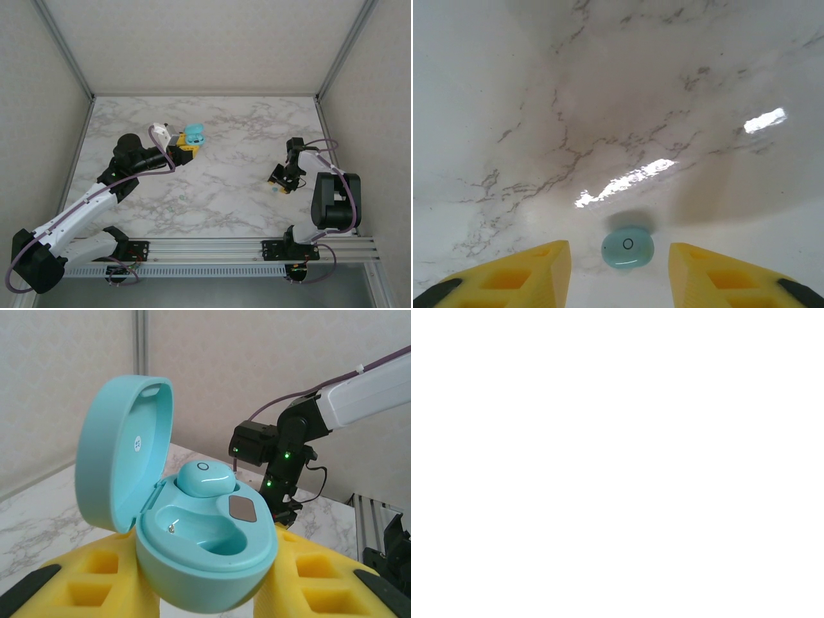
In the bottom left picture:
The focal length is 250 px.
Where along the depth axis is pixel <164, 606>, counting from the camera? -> 384 mm
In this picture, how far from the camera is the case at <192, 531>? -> 78 mm
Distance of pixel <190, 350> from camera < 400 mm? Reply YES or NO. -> NO
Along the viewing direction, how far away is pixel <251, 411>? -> 735 mm
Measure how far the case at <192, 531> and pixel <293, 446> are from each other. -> 327 mm
